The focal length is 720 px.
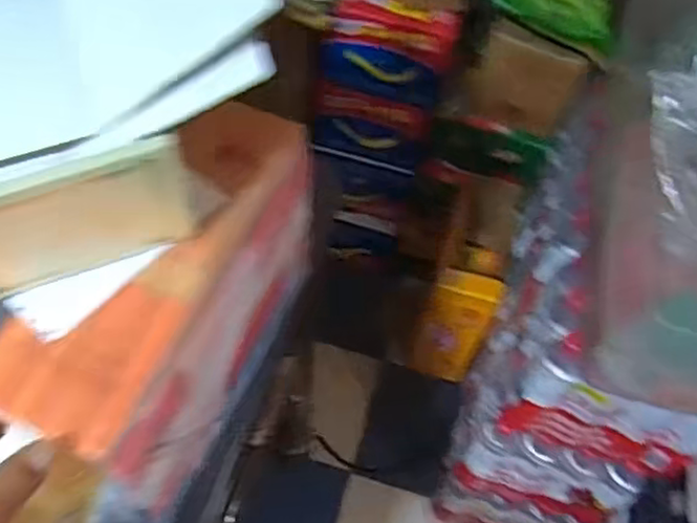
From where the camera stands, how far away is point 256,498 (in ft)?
4.32

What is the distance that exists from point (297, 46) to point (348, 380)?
672 mm

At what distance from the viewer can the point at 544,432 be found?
97.2cm

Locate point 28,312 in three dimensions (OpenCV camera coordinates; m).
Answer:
(-0.201, 0.032, 0.449)

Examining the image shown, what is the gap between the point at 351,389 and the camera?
1.48 metres

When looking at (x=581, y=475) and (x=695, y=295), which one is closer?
(x=695, y=295)

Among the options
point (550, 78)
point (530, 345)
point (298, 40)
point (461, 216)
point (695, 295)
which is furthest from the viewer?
point (461, 216)

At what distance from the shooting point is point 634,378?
0.80 meters

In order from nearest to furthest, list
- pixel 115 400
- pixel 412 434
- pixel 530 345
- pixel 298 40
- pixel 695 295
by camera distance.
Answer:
pixel 115 400 < pixel 695 295 < pixel 530 345 < pixel 298 40 < pixel 412 434

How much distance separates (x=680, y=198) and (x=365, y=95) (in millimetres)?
616

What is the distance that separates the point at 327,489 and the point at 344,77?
0.75 m

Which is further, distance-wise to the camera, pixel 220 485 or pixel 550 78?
pixel 550 78

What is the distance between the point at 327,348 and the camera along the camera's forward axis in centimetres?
146.3

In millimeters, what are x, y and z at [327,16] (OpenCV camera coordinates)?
(-32, -373, 1087)

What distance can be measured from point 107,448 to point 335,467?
973 millimetres

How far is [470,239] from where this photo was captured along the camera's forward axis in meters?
1.32

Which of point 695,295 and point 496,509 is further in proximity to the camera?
point 496,509

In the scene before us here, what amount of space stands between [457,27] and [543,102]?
0.17 m

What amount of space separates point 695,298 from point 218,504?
53.9 centimetres

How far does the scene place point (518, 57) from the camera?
1059 millimetres

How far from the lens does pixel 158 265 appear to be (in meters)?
0.48

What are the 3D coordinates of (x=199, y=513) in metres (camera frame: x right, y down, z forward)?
(-0.125, 0.211, 0.600)

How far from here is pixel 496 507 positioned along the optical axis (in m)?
1.20
